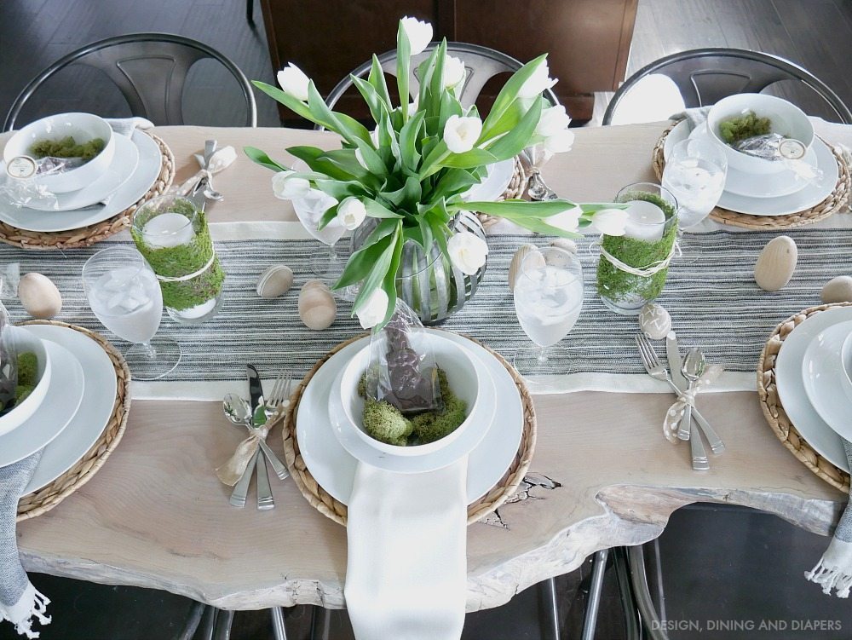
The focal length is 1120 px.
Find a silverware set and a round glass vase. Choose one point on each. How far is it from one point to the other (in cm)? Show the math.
Silverware set: pixel (255, 423), depth ≈ 146.4 cm
Round glass vase: pixel (432, 273), depth ≈ 147.4 cm
Gap in the image plane ≈ 30.4 cm
Depth gap = 147.4 - 146.4 = 1.0 cm
Total distance = √(gap in the image plane² + depth gap²) = √(30.4² + 1.0²) = 30.4 cm
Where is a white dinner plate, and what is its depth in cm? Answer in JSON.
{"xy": [478, 461], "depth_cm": 138.6}
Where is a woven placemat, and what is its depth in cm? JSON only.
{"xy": [473, 508], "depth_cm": 135.8}
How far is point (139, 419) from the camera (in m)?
1.499
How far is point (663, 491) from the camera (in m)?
1.408
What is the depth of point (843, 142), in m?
1.821
